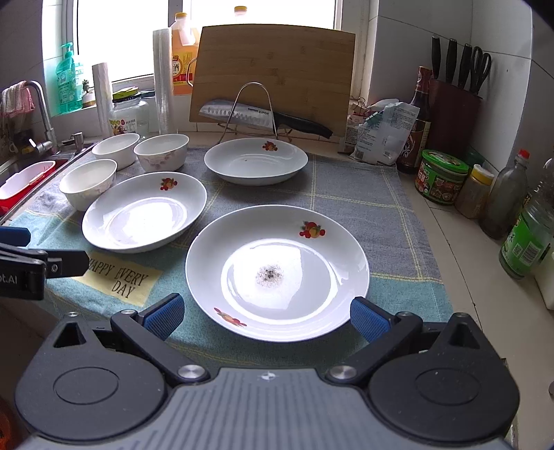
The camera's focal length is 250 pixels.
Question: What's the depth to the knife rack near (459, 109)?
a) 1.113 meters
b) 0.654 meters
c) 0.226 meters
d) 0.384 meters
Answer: d

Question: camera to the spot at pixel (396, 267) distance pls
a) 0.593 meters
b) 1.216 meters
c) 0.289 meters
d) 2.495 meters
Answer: c

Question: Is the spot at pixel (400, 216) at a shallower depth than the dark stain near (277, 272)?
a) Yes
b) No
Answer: b

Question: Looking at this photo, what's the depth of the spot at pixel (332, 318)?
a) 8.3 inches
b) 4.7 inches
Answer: a

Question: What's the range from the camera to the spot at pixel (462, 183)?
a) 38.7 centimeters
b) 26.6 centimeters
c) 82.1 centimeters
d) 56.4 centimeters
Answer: a

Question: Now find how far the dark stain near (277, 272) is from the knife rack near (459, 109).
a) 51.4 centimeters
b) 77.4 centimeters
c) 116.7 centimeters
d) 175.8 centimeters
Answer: a

